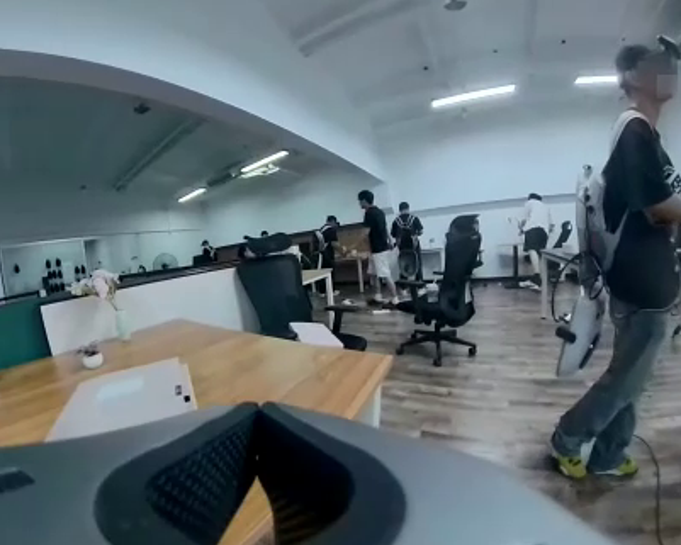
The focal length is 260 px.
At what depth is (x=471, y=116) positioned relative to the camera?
4318 millimetres

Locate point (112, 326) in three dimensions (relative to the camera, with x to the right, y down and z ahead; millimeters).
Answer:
(-920, 232, 770)

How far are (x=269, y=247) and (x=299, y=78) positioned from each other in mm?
2272

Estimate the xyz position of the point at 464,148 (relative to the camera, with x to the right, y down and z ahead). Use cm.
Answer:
(234.8, -220.8, 449.8)

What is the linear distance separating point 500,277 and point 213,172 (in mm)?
6658

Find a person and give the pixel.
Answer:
(624, 274)

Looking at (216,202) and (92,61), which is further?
(216,202)

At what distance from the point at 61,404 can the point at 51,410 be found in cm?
2.9

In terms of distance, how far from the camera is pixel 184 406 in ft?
0.995

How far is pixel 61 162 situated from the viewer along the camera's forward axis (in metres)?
2.745

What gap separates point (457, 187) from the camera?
184.74 inches

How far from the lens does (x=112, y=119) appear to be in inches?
100.42

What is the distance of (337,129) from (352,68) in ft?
3.336

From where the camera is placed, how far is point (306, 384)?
0.525 m

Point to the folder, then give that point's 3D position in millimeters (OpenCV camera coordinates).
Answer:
[129, 396], at (-343, 218, 310)

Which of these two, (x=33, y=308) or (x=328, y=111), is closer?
(x=33, y=308)

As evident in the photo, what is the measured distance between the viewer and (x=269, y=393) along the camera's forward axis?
1.600 feet

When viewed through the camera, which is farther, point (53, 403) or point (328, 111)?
point (328, 111)

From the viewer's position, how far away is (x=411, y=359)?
7.380ft
